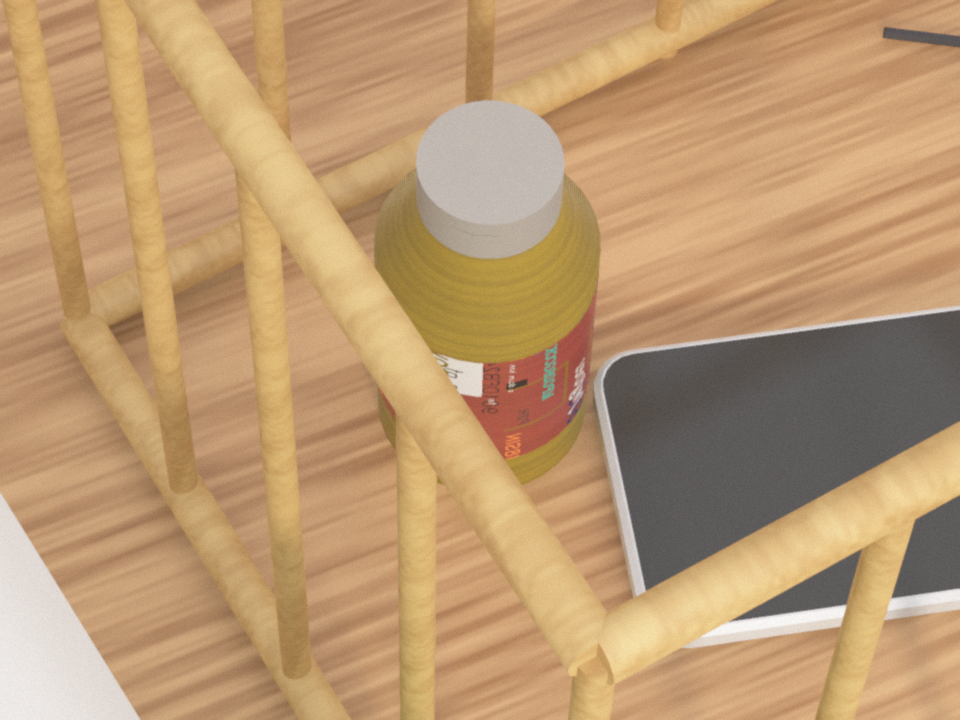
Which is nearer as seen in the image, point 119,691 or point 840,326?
point 119,691

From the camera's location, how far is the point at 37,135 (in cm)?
64.6

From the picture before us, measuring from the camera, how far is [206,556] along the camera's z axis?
0.684 m

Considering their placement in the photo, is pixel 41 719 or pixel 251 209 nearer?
pixel 41 719

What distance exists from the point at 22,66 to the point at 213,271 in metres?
0.110

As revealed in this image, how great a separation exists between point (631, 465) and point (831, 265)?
0.251 ft

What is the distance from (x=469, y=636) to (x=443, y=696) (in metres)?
0.015

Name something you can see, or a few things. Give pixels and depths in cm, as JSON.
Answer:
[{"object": "bottle", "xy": [497, 276], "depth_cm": 63.6}]

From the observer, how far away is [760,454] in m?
0.700

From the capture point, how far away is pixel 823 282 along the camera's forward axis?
2.402 feet

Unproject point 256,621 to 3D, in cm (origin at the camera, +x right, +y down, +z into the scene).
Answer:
(-4.8, 5.7, 67.5)

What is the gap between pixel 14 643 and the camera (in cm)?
31.2

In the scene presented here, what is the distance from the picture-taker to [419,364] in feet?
1.535

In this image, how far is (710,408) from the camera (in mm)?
706

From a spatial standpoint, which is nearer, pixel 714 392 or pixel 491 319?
pixel 491 319

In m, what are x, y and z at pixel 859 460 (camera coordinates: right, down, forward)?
(0.085, 0.023, 0.700)

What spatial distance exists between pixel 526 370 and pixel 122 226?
127 millimetres

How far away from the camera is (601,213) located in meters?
0.741
